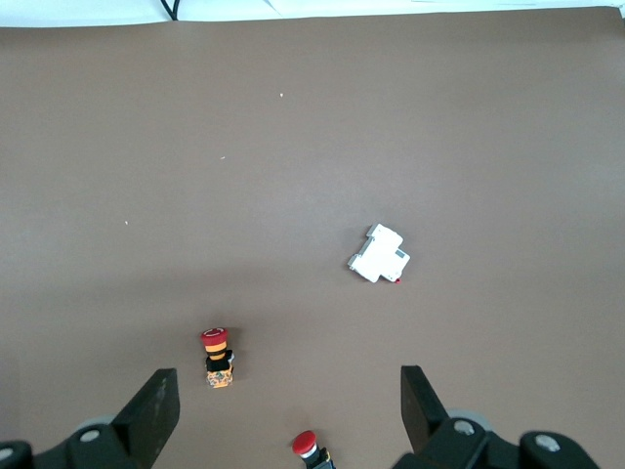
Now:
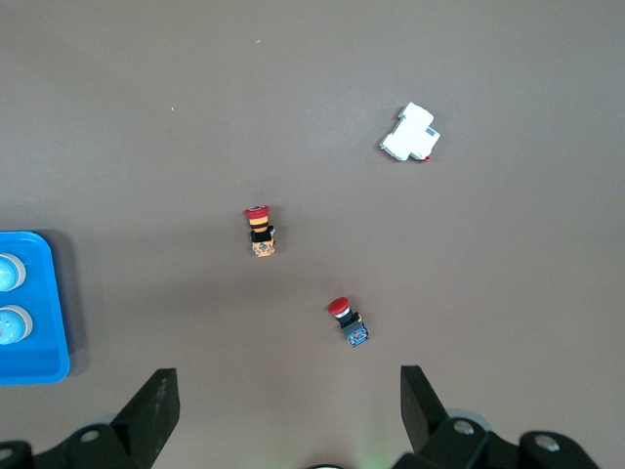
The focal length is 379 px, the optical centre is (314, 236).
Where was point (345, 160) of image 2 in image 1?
[311, 279]
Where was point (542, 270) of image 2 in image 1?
[520, 394]
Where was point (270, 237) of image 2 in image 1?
[227, 366]
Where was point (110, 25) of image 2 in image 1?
[66, 137]
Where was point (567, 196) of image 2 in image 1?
[539, 316]
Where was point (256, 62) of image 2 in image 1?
[220, 178]
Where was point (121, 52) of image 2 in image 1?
[74, 163]
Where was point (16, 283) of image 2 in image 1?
out of view
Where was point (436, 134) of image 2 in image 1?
[405, 256]
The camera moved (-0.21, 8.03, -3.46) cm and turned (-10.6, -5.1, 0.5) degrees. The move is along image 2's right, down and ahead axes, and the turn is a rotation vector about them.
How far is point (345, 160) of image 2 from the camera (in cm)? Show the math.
Match in image 1: (311, 279)
Lens distortion: small
With the camera's turn undone = (311, 279) rotated by (10.6, 5.1, -0.5) degrees = (345, 209)
Parallax in y = 209 − 160 = 49 px
Pixels from centre = 209 − 236 = -27 px
Depth = (focal length × move down − pixels from centre × move ahead) / parallax = (379 × 8.03 − (-27) × (-3.46)) / 49 = (3043.37 − 93.42) / 49 = 2949.95 / 49 = 60.2 cm
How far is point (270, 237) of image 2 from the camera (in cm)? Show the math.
Match in image 1: (227, 366)
Lens distortion: small
With the camera's turn undone = (227, 366) rotated by (10.6, 5.1, -0.5) degrees = (266, 291)
Parallax in y = 291 − 237 = 54 px
Pixels from centre = 291 − 236 = 55 px
Depth = (focal length × move down − pixels from centre × move ahead) / parallax = (379 × 8.03 − 55 × (-3.46)) / 54 = (3043.37 − (-190.3)) / 54 = 3233.67 / 54 = 59.9 cm
